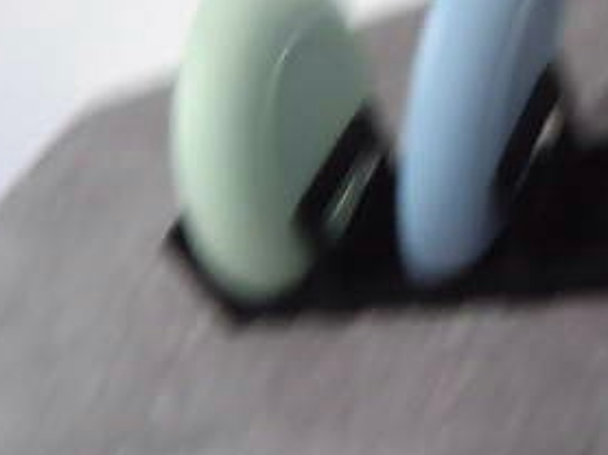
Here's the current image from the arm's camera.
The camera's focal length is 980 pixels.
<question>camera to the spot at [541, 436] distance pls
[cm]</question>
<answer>43.0</answer>
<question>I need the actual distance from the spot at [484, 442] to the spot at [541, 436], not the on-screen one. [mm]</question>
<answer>28</answer>
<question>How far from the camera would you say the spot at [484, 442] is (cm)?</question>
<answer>44.4</answer>
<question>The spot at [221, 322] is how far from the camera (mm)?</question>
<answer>651</answer>
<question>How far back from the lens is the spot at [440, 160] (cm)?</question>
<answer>42.2</answer>
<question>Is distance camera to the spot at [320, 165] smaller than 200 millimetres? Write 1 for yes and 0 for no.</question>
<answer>0</answer>
